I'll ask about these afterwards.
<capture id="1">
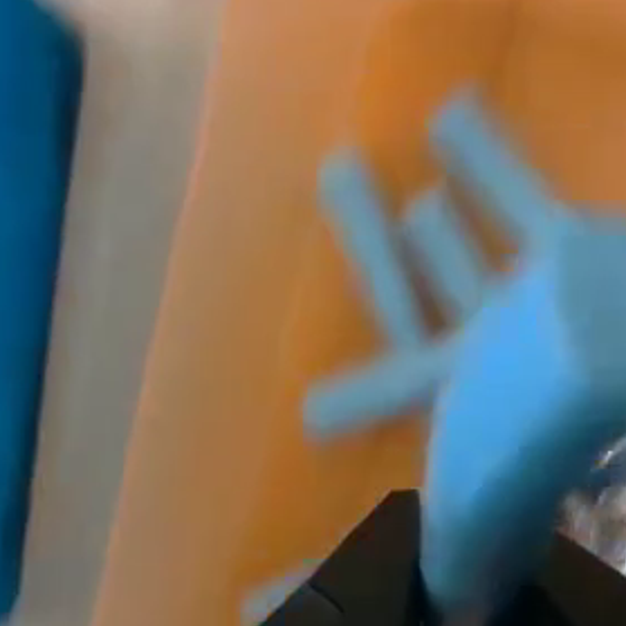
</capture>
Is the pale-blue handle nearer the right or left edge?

right

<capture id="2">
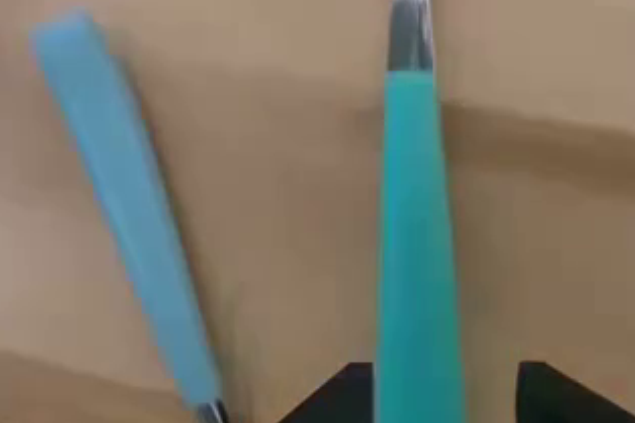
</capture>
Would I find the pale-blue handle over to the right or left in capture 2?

left

